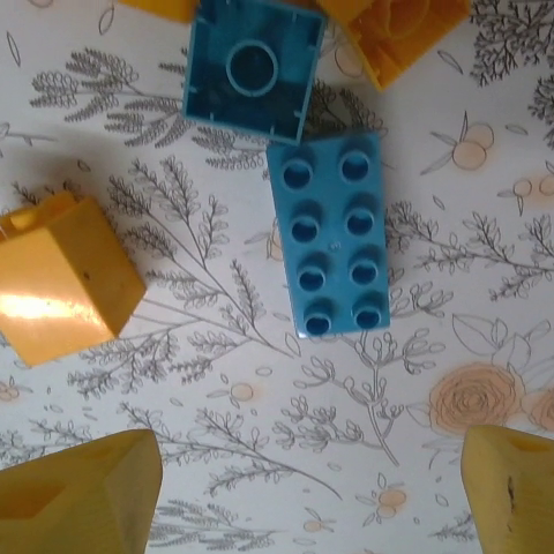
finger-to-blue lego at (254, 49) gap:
10 centimetres
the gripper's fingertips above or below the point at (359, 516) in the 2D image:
above
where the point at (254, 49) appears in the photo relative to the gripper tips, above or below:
above
